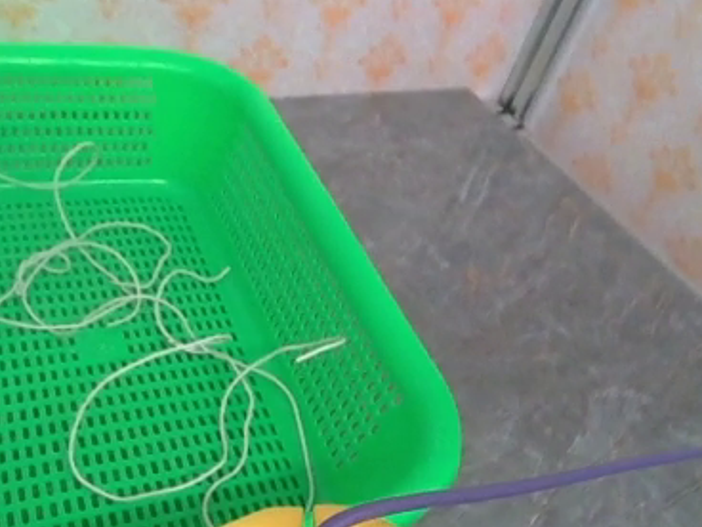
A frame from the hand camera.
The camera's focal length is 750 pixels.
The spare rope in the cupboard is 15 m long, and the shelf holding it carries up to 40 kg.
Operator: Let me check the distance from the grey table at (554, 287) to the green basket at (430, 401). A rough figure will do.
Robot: 297 millimeters
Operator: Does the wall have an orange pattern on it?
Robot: Yes, it does.
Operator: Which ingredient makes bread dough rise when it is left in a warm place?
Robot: Yeast
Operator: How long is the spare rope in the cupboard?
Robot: 15 m
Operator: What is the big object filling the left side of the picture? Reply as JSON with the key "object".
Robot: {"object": "green plastic basket"}
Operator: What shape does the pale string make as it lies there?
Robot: It lies in loose, tangled loops and curves.
